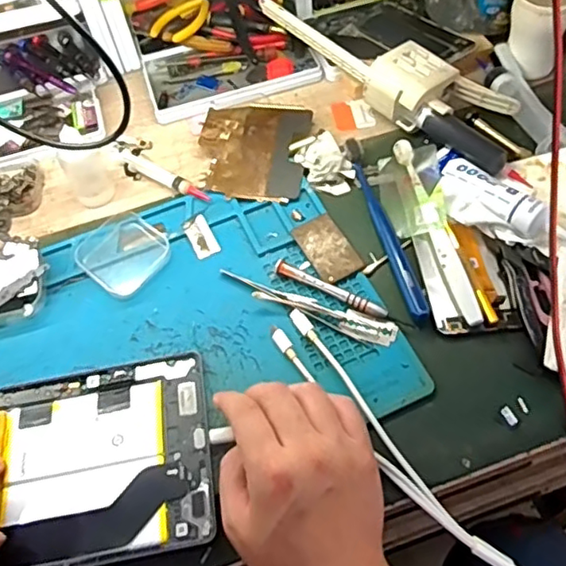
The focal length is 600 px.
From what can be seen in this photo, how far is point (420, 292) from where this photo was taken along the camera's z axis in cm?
46.3

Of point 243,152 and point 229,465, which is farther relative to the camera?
point 243,152

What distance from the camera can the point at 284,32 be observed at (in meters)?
0.64

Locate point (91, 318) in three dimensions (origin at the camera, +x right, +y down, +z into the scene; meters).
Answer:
(-0.150, 0.027, 0.477)

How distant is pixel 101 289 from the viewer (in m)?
0.49

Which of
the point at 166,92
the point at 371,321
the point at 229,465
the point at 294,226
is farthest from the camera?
the point at 166,92

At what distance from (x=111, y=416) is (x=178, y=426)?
0.05 m

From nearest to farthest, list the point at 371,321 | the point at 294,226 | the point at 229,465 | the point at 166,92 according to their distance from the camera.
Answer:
the point at 229,465, the point at 371,321, the point at 294,226, the point at 166,92

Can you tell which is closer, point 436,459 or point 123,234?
point 436,459

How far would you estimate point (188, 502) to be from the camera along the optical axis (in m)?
0.39

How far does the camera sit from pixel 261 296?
46.5cm

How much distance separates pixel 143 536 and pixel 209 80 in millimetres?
447

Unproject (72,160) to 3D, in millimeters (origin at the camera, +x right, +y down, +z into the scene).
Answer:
(-182, -107, 515)

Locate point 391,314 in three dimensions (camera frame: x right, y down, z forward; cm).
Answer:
(8.1, 2.3, 45.5)

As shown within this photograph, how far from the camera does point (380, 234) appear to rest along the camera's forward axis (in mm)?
500

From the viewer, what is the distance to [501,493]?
0.54 metres

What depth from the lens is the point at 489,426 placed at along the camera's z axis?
413 millimetres

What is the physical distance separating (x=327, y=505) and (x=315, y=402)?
61 millimetres

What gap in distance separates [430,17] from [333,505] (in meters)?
0.52

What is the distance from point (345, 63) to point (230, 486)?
40.2 cm

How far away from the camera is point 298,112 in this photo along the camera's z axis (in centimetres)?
57.4

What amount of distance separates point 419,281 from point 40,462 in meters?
0.30

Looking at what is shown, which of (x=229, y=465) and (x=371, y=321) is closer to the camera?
(x=229, y=465)
